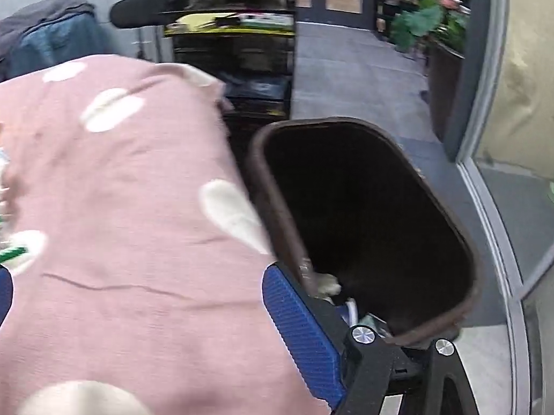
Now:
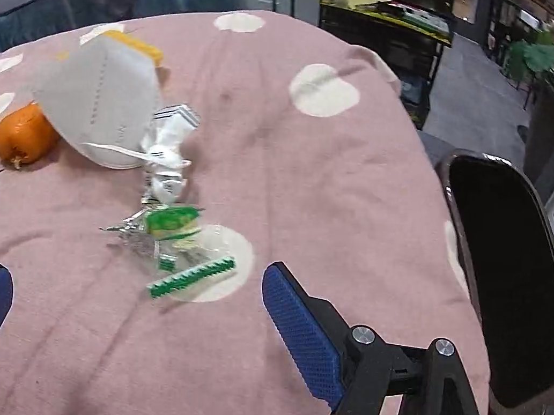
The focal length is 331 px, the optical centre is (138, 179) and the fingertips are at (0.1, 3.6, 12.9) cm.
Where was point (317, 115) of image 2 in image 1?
[101, 129]
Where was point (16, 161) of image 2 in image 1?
out of view
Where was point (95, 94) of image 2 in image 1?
out of view
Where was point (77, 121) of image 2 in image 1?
out of view
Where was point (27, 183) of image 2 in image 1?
out of view
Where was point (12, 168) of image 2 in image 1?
out of view
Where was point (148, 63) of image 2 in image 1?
out of view
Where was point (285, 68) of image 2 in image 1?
[85, 101]
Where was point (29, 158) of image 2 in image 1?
out of view
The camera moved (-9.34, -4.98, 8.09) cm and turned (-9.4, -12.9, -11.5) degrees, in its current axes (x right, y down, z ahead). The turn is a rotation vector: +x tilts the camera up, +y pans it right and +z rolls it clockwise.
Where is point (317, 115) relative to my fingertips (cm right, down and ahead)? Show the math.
Same point in image 1: (101, 129)
Lens distortion: too large to triangulate
Estimated depth ≈ 23.9 cm
Right of the camera ≈ 14.6 cm
Down from the camera ≈ -5.3 cm
From the fingertips = (right, down, depth) - fingertips = (14.6, -5.3, 23.9) - (0.1, 3.6, 12.9) = (14.5, -8.9, 11.0) cm
Between the fingers? no
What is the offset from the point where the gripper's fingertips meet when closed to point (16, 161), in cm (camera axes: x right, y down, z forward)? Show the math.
Same point in image 1: out of view, so can't triangulate
Estimated depth ≈ 26.9 cm
Right of the camera ≈ -10.4 cm
Down from the camera ≈ -1.5 cm
From the fingertips = (right, down, depth) - fingertips = (-10.4, -1.5, 26.9) - (0.1, 3.6, 12.9) = (-10.5, -5.1, 14.0) cm
Between the fingers? no
